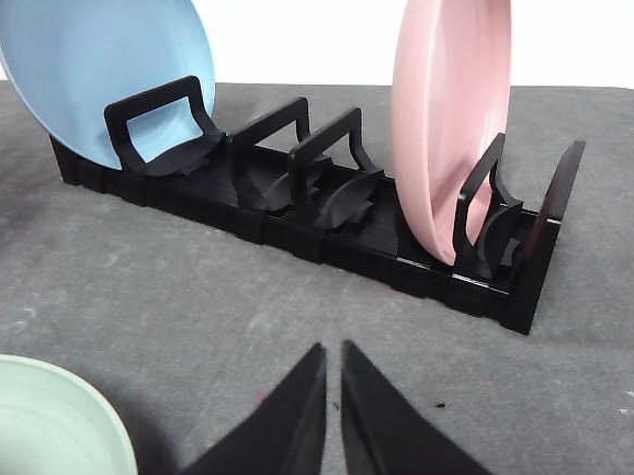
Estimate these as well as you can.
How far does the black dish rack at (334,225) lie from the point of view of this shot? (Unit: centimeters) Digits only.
35.3
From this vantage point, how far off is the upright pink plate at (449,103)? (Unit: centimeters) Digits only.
34.2
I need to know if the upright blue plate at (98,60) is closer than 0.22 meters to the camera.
no
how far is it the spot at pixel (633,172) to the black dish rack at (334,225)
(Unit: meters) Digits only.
0.310
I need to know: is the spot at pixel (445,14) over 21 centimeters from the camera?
yes
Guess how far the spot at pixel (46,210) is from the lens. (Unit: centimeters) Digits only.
40.9
